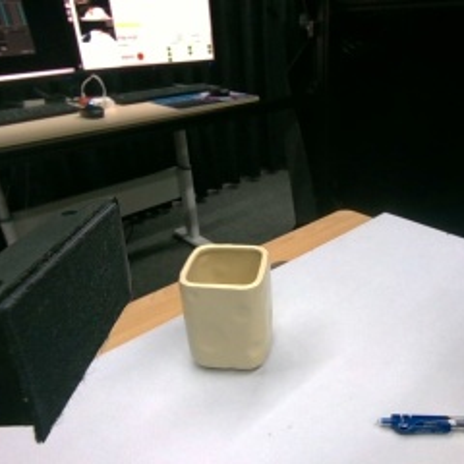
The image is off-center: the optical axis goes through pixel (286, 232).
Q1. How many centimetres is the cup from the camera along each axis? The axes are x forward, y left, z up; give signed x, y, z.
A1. 39.3, 5.5, -7.1

